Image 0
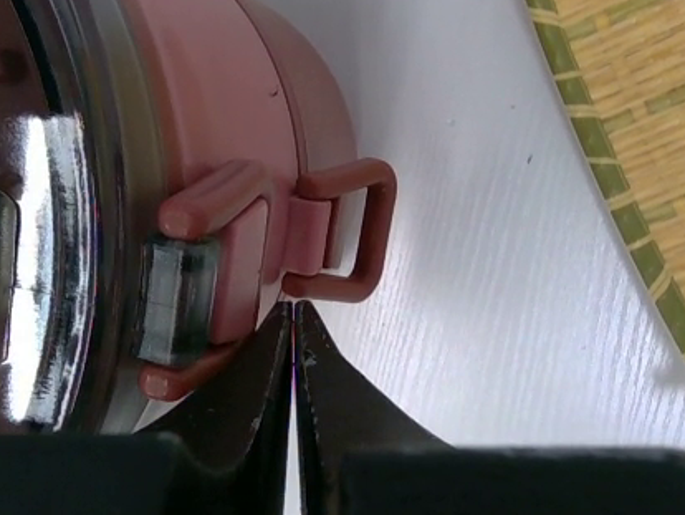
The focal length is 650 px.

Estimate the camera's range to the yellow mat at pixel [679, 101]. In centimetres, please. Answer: 22 cm.
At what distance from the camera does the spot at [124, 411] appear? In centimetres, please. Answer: 11 cm.
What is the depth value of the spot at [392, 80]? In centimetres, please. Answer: 25 cm.
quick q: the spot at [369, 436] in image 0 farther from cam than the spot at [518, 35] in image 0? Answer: No.
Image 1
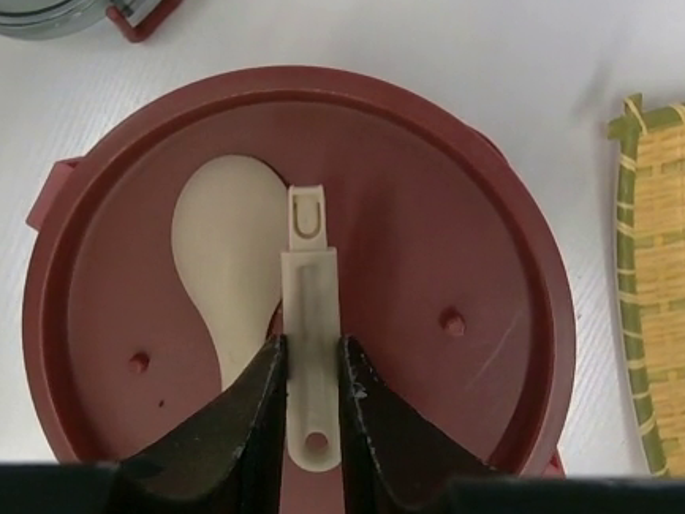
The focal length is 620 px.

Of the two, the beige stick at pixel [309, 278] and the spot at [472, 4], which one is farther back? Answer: The spot at [472, 4].
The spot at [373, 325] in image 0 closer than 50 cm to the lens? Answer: Yes.
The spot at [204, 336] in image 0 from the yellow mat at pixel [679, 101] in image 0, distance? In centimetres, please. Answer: 19 cm.
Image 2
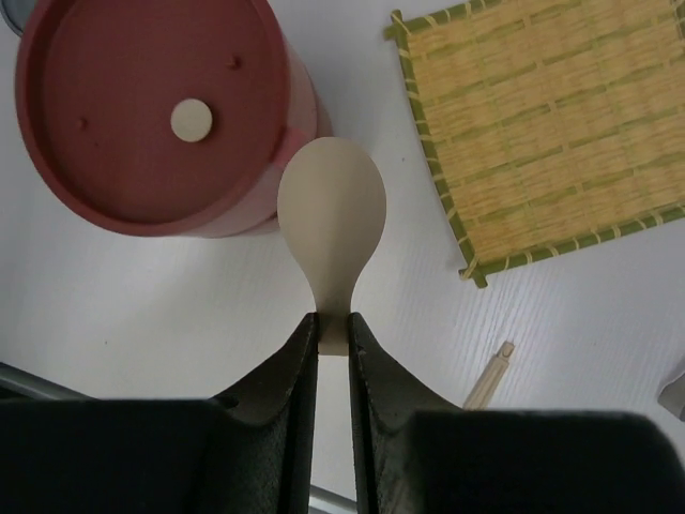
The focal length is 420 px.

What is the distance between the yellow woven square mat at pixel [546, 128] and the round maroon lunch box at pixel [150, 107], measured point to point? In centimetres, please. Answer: 29 cm.
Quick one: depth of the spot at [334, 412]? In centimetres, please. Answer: 37 cm.
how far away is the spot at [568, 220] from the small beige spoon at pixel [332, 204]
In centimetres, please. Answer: 26 cm.
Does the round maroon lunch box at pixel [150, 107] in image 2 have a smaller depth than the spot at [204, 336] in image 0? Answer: No.
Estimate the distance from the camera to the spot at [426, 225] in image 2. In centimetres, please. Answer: 35 cm.
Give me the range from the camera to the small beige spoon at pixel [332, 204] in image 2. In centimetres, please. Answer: 14 cm.
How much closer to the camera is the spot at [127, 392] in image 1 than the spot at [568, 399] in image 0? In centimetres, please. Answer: 8 cm.
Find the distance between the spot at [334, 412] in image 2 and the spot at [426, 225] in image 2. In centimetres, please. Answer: 18 cm.
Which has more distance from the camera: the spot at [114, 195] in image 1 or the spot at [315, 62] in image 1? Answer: The spot at [315, 62] in image 1.
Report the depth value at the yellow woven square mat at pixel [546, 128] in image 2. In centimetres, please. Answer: 33 cm.
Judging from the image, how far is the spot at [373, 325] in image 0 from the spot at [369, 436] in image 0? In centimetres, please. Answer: 18 cm.
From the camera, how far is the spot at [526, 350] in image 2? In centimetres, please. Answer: 34 cm.
